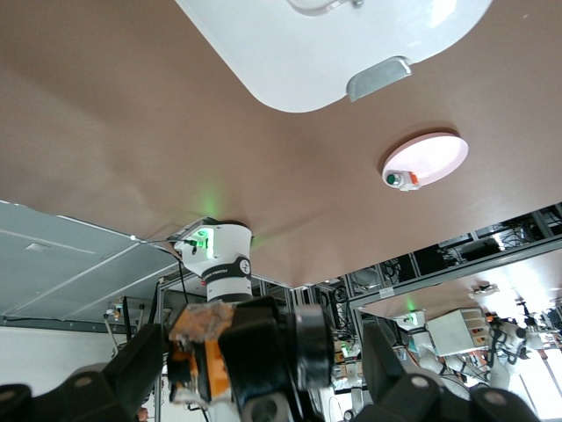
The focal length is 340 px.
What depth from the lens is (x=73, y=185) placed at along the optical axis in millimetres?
660

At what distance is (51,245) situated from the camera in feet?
8.25

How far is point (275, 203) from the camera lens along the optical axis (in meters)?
0.84

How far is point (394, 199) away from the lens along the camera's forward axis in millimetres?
916

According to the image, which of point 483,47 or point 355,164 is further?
point 355,164

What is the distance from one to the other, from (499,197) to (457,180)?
0.768 feet

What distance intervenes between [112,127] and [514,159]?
891 millimetres

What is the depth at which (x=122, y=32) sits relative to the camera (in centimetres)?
41.8

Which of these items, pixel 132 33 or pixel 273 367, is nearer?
pixel 273 367

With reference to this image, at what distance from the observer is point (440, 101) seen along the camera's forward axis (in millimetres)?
611

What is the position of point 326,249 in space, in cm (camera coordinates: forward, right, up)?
(115.9, 14.4, -11.7)

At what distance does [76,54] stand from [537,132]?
0.88 metres

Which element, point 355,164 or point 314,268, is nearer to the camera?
point 355,164

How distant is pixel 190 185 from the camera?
72.0cm

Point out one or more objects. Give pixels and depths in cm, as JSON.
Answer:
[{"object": "switch", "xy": [202, 360], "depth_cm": 13.7}]

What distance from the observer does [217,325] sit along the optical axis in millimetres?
142

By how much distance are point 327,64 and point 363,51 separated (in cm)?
3.6

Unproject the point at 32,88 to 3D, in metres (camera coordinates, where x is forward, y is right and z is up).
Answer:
(0.464, -0.345, 0.174)
